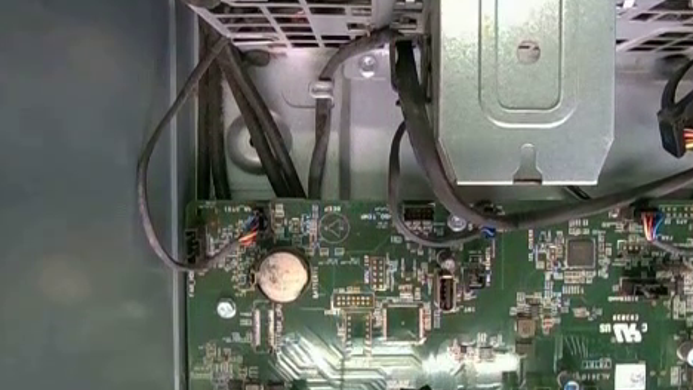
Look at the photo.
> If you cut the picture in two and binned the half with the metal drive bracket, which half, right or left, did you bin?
right
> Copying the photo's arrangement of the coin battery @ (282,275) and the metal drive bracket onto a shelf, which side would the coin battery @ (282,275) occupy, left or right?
left
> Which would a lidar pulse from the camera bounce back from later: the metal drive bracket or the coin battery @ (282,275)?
the coin battery
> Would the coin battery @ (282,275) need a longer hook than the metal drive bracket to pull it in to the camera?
yes
